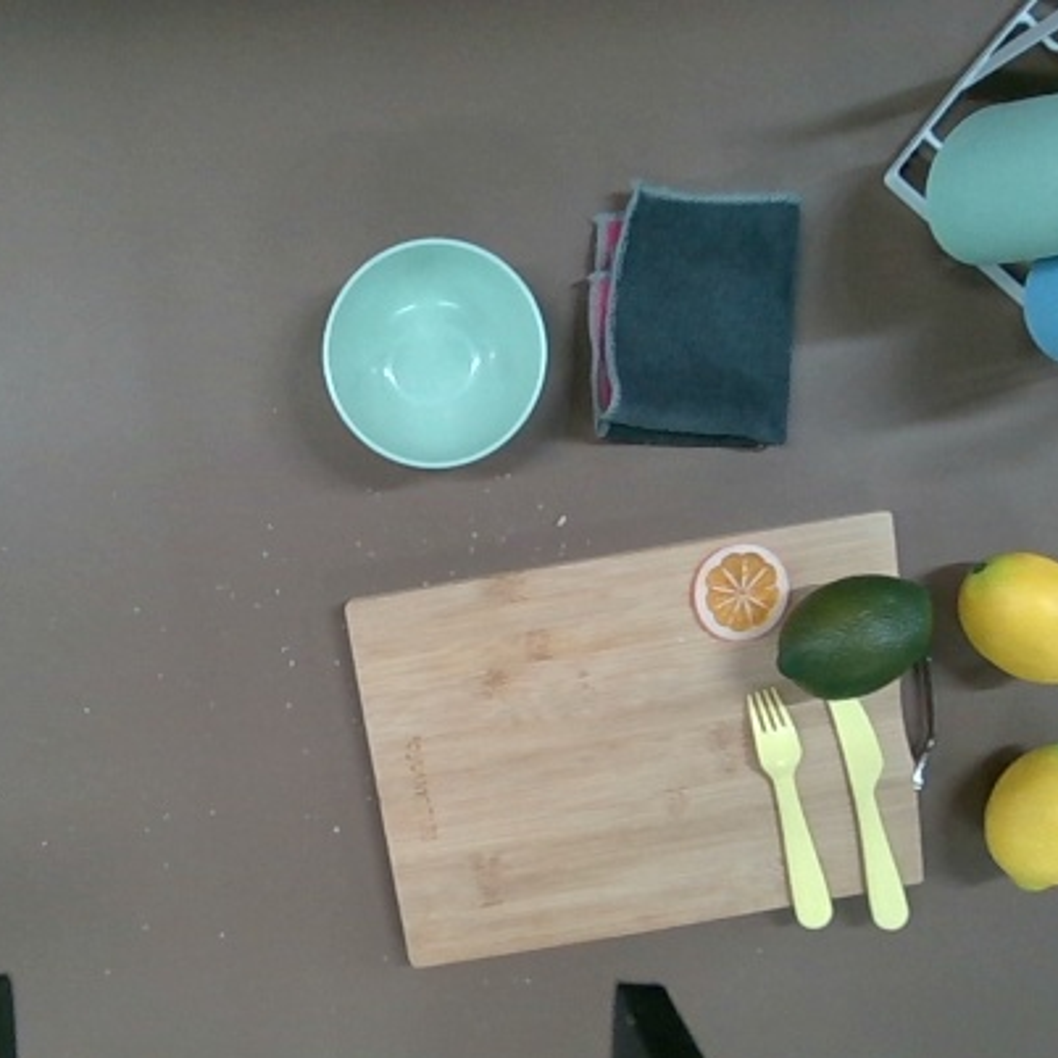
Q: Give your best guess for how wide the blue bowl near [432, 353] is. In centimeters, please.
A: About 12 cm, judging by the image.
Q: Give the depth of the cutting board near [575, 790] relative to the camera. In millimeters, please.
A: Maybe 625 mm.
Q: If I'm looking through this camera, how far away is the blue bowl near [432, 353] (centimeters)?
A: 58 cm.
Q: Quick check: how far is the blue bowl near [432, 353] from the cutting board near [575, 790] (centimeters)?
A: It comes to 27 cm.
